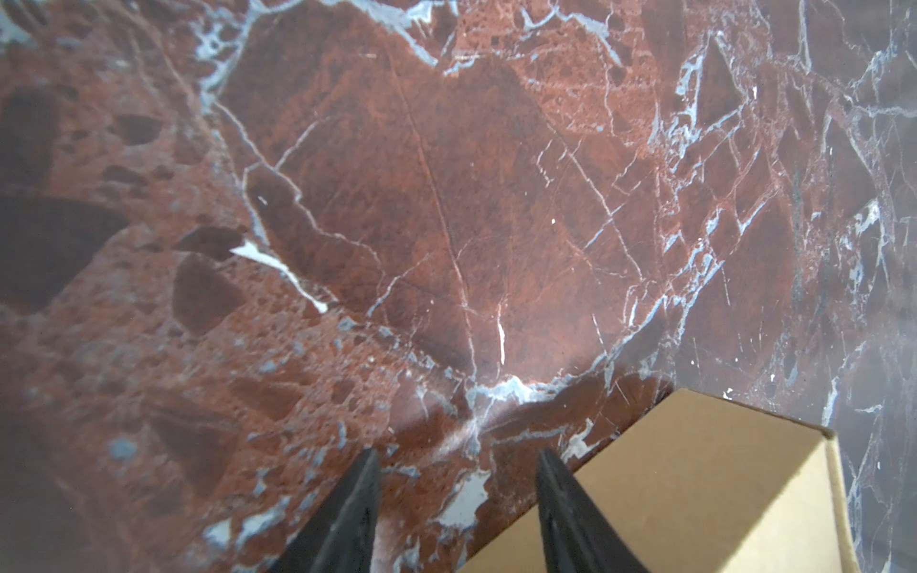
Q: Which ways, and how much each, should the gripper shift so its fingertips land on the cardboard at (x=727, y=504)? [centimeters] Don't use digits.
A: Right: eight centimetres, down: one centimetre, back: zero centimetres.
